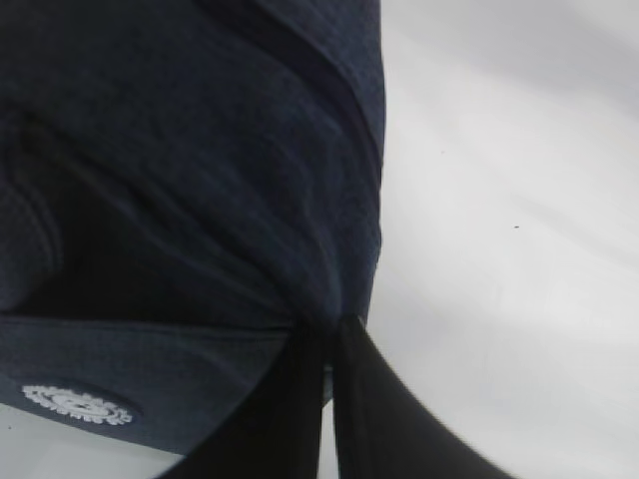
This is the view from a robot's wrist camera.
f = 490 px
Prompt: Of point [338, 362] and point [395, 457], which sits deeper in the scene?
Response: Point [338, 362].

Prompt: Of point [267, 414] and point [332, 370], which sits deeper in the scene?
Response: Point [332, 370].

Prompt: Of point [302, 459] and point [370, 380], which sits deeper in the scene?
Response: Point [370, 380].

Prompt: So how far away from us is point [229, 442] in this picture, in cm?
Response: 6.9 centimetres.

